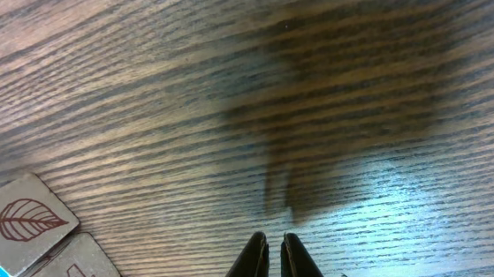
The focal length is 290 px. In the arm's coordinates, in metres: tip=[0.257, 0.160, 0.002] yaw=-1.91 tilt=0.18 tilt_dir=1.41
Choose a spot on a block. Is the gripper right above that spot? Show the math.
Block: at (34, 220)
Spot straight below the gripper: (278, 222)
Error right in the image ≈ -0.098 m
Error up in the image ≈ -0.006 m
Image right, in the arm's axes = (cos(yaw), sin(yaw)) = (cos(-1.91), sin(-1.91)) = (-0.333, -0.943)
Image up, in the arm's axes = (-sin(yaw), cos(yaw)) = (0.943, -0.333)
Move = error right × image right + error up × image up = -0.098 × (-0.333, -0.943) + (-0.006) × (0.943, -0.333) = (0.027, 0.094) m
Goal = tip + move = (0.257, 0.160) + (0.027, 0.094) = (0.284, 0.254) m
Distance to move = √(0.027² + 0.094²) = 0.098 m
Lined up (within 0.02 m)? 0.098 ≥ 0.02, so no
